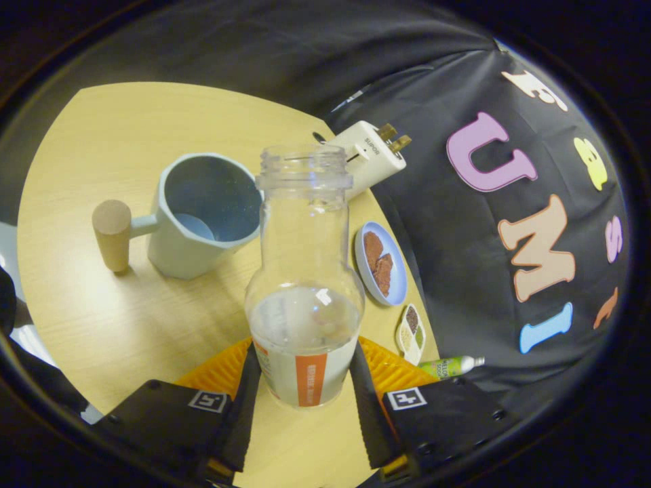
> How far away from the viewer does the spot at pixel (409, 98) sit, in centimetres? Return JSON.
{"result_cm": 64.7}
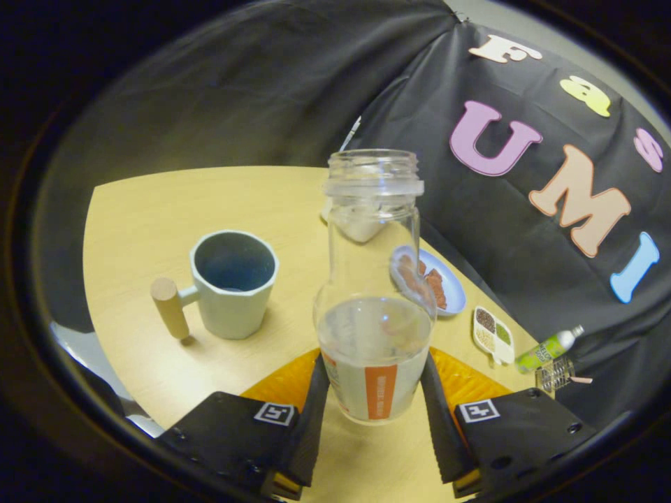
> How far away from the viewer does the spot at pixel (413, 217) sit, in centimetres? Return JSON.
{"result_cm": 8.7}
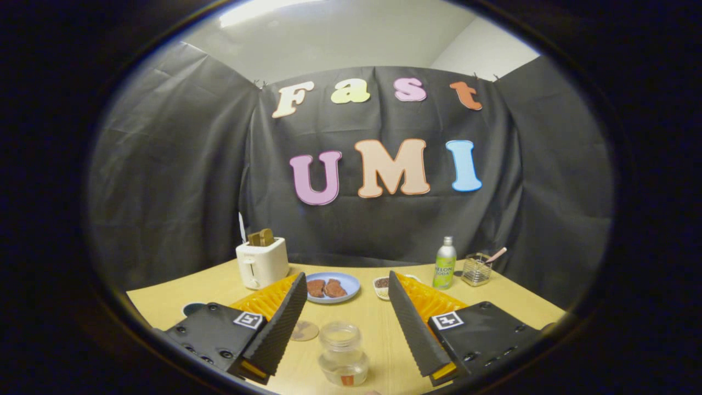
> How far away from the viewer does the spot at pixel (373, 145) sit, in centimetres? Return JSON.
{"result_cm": 81.4}
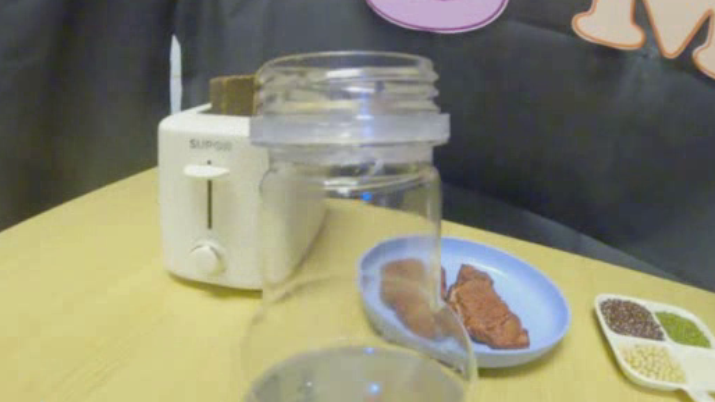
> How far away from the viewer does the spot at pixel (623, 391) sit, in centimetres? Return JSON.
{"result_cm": 29.9}
